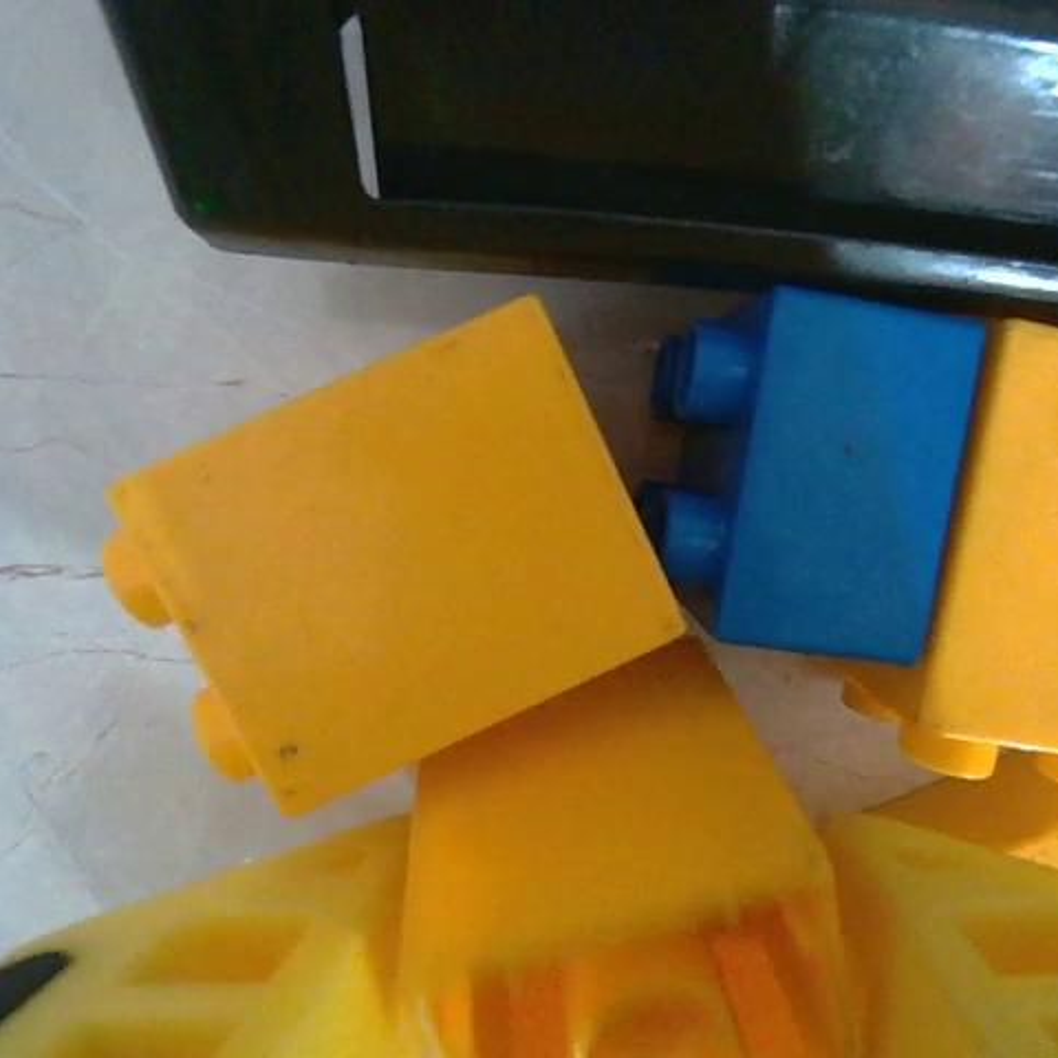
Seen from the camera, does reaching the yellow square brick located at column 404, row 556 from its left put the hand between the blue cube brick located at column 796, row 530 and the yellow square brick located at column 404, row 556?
no

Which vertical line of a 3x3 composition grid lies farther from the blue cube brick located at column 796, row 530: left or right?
left

